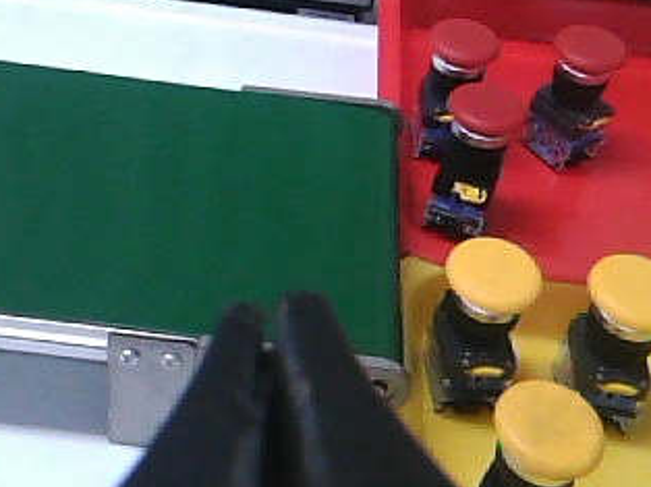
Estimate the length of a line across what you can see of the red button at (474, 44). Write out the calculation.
Physical span ≈ 3.5 cm
Endpoints: (434, 44), (500, 44)
Span in the image = 500 − 434 = 66 px
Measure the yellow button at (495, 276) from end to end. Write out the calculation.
Physical span ≈ 3.5 cm
Endpoints: (462, 243), (525, 306)
Span in the image = √((525 − 462)² + (306 − 243)²) = 89 px
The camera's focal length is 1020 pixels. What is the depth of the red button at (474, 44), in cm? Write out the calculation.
Distance from the camera = focal length × physical span ÷ span in the image = 1020 × 3.5 ÷ 66 = 54.1 cm
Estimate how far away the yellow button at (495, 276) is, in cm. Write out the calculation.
Distance from the camera = focal length × physical span ÷ span in the image = 1020 × 3.5 ÷ 89 = 40.1 cm
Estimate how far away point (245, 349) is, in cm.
9.9
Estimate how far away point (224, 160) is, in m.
0.457
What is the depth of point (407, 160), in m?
0.563
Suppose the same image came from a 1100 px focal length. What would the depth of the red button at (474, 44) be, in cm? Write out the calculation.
Distance from the camera = focal length × physical span ÷ span in the image = 1100 × 3.5 ÷ 66 = 58.3 cm
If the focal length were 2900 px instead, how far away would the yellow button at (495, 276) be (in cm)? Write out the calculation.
Distance from the camera = focal length × physical span ÷ span in the image = 2900 × 3.5 ÷ 89 = 114.0 cm
